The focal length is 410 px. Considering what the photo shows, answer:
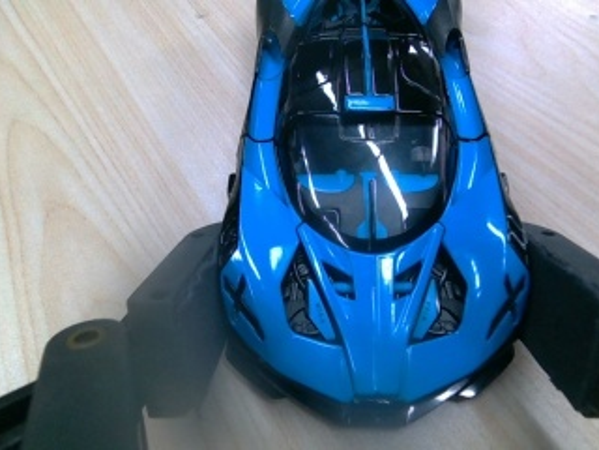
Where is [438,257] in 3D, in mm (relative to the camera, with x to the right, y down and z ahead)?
(30, 7, 85)

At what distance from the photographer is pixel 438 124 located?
94 mm

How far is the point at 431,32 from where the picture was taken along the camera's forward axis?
99mm

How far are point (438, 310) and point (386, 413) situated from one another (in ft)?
0.07

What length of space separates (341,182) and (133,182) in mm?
72

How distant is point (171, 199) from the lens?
0.13m

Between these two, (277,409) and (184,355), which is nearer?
(184,355)

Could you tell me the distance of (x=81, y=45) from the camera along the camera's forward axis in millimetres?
169

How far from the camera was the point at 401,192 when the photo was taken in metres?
0.09

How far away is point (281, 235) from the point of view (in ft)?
0.29

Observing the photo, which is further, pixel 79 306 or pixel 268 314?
pixel 79 306

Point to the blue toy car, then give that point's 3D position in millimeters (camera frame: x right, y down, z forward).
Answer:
(369, 233), at (15, 2, 88)

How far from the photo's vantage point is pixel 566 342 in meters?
0.07

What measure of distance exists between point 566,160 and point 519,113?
0.02m

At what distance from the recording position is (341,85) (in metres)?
0.10

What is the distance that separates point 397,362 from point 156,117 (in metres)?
0.12

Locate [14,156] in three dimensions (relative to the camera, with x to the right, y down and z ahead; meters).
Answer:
(-0.094, -0.023, 0.141)

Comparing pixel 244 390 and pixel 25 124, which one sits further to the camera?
pixel 25 124
